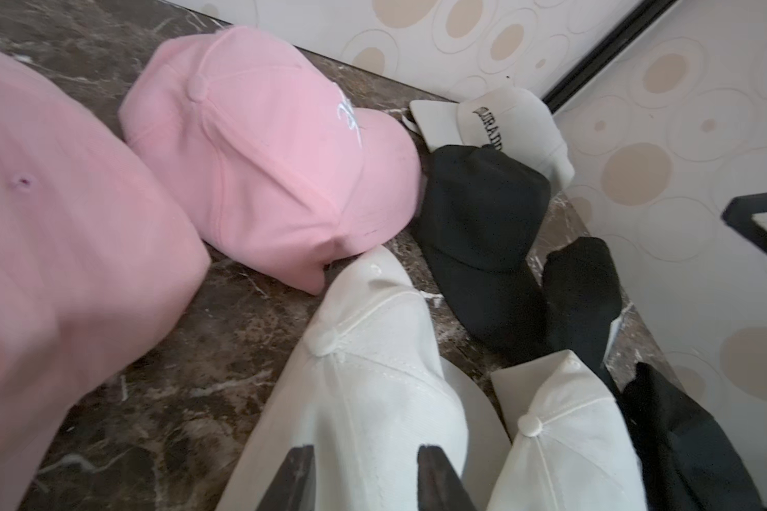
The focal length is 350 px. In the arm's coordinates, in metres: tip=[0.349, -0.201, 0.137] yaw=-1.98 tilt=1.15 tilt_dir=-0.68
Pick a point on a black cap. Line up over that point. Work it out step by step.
Black cap: pixel (487, 198)
Spot straight below the gripper: (243, 492)
Offset right in the image ≈ 0.170 m
Offset up in the image ≈ 0.226 m
Image right, in the arm's axes = (cos(yaw), sin(yaw)) = (cos(-1.98), sin(-1.98)) = (-0.398, -0.917)
Image up, in the arm's axes = (-sin(yaw), cos(yaw)) = (0.917, -0.398)
Move = offset right × image right + offset up × image up = 0.170 × (-0.398, -0.917) + 0.226 × (0.917, -0.398) = (0.140, -0.246) m
Goal = tip + move = (0.349, -0.201) + (0.140, -0.246) = (0.489, -0.447) m
Distance to move = √(0.140² + (-0.246)²) = 0.283 m
Lined up before the move (within 0.02 m)? 0.283 ≥ 0.02, so no
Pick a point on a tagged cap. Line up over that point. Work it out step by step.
Tagged cap: pixel (291, 172)
Spot straight below the gripper: (243, 492)
Offset right in the image ≈ -0.019 m, after correcting for the viewing angle (in raw pixels, the point is right of the landing spot)
Offset up in the image ≈ 0.156 m
Image right, in the arm's axes = (cos(yaw), sin(yaw)) = (cos(-1.98), sin(-1.98)) = (-0.398, -0.917)
Image up, in the arm's axes = (-sin(yaw), cos(yaw)) = (0.917, -0.398)
Move = offset right × image right + offset up × image up = -0.019 × (-0.398, -0.917) + 0.156 × (0.917, -0.398) = (0.151, -0.045) m
Goal = tip + move = (0.349, -0.201) + (0.151, -0.045) = (0.500, -0.246) m
Distance to move = √(0.151² + (-0.045)²) = 0.158 m
Lined up before the move (within 0.02 m)? 0.158 ≥ 0.02, so no
